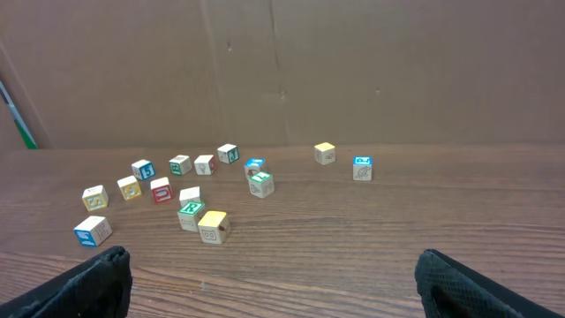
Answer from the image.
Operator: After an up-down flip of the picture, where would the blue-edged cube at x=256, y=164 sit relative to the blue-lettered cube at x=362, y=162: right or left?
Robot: Left
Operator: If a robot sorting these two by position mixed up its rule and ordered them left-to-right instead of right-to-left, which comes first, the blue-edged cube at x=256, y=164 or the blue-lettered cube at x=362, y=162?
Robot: The blue-edged cube
